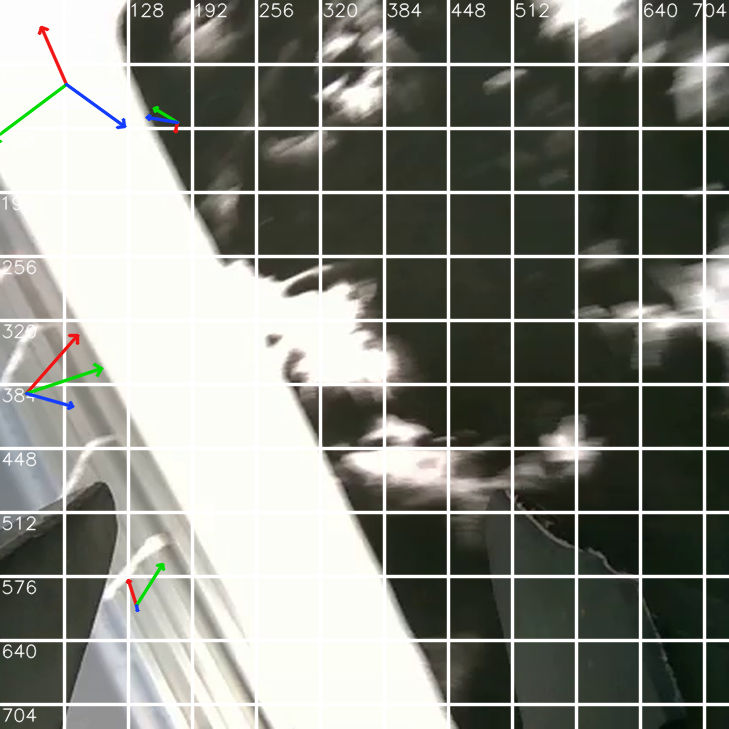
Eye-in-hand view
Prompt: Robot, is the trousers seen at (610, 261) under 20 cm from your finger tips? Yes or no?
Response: Yes.

